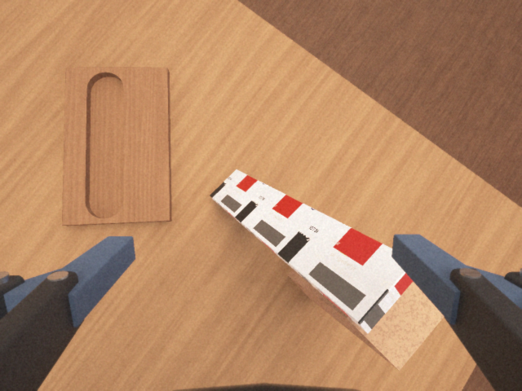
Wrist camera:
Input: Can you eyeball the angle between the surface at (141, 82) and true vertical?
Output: approximately 90°
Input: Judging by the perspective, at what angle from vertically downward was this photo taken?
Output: approximately 9°
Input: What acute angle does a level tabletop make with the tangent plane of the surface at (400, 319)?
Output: approximately 0°
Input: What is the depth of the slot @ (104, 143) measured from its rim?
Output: approximately 0.4 inches
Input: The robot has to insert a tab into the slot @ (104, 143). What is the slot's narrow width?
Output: approximately 1.5 inches
